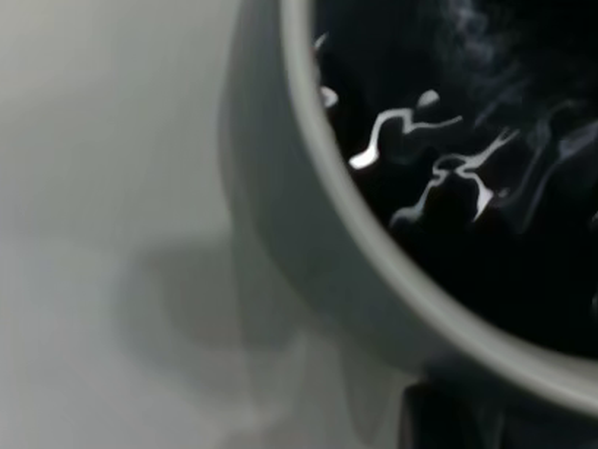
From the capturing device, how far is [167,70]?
0.644ft

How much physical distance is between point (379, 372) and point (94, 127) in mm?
82

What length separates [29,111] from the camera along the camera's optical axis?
0.195 metres

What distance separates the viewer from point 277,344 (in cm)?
19.4

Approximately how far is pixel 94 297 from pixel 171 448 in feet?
0.120

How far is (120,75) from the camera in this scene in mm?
196

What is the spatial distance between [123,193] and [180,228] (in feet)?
0.048

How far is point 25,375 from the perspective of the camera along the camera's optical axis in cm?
19.1

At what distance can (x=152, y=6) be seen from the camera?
19.7cm

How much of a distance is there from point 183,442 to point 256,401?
0.059 ft

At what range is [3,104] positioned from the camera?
0.640 feet

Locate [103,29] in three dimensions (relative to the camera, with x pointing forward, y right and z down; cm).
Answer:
(19.6, -4.3, -4.3)

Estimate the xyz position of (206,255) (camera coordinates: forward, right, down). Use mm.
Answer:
(195, -20, 7)

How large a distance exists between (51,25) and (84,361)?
0.074 meters

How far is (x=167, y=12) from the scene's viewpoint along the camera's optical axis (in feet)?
0.646

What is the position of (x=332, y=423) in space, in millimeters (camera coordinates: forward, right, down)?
(194, 7, 43)

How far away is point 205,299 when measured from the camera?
0.192 meters
